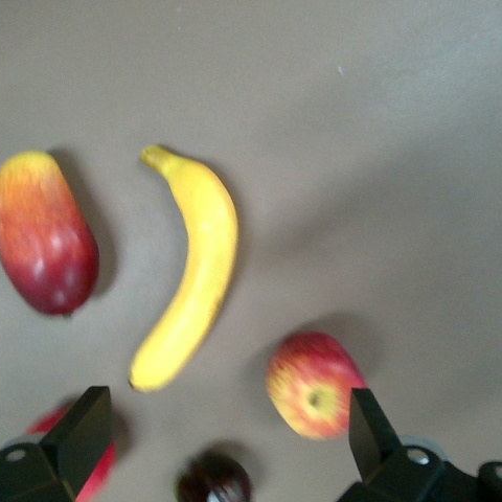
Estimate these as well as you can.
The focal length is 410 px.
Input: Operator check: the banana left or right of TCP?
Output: left
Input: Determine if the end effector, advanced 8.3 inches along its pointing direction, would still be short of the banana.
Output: no
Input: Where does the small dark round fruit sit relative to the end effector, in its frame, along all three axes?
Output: 1 inch to the left / 5 inches down / 6 inches forward
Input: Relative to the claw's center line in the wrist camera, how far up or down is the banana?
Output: 4 inches up
